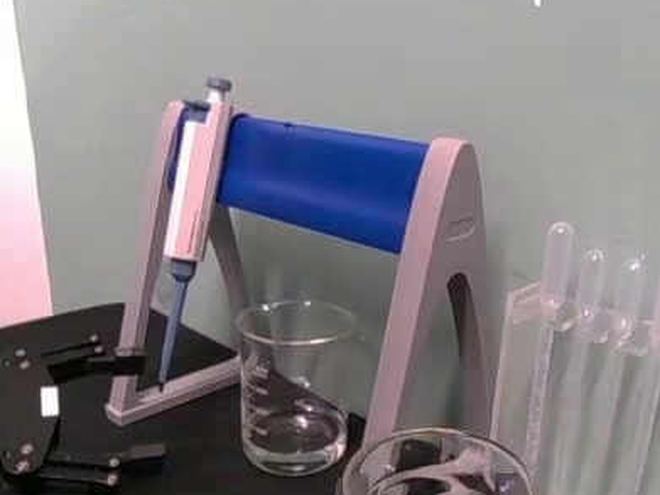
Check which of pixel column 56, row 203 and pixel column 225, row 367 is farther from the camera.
It would be pixel column 56, row 203.
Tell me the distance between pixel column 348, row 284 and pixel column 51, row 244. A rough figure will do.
Roughly 64 centimetres.
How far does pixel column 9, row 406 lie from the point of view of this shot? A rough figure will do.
It's 36 centimetres away.
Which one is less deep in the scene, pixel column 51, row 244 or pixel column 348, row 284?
Pixel column 348, row 284 is nearer the lens.
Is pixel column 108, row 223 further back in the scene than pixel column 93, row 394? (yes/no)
Yes.
